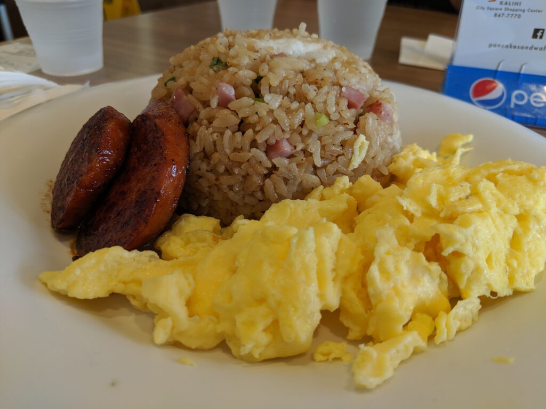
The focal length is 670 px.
Measured from the camera, the browned sausage slice located at (141, 183) is 0.293 meters away.
